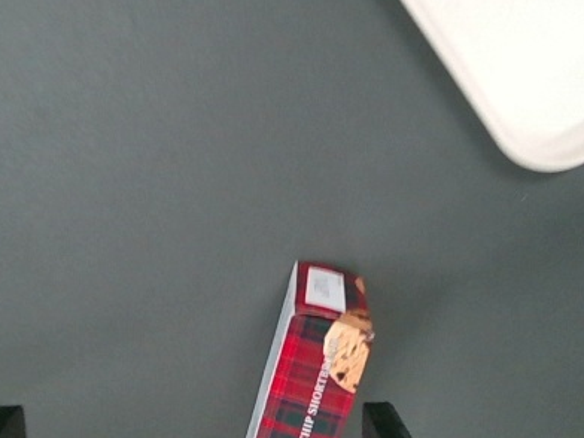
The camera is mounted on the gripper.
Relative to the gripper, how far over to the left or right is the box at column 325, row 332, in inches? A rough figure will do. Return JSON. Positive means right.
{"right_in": 2}
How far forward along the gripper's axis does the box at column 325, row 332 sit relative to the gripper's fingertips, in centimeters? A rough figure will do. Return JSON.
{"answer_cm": 11}
